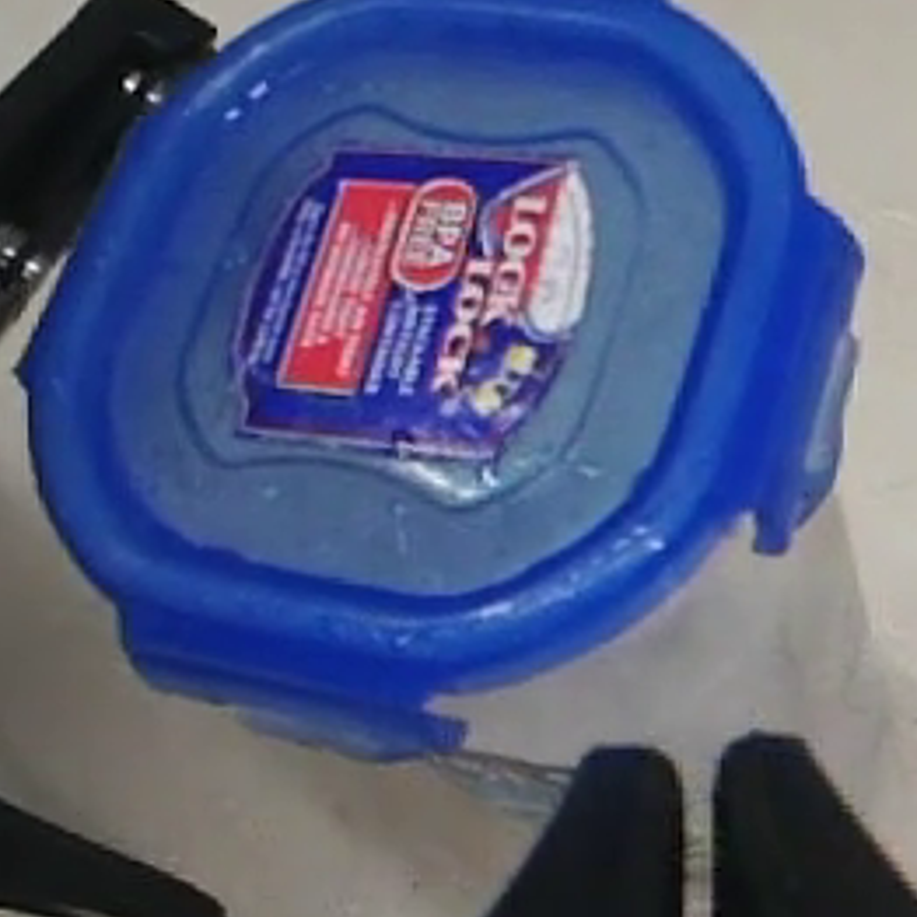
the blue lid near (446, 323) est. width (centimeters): 8
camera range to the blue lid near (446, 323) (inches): 6
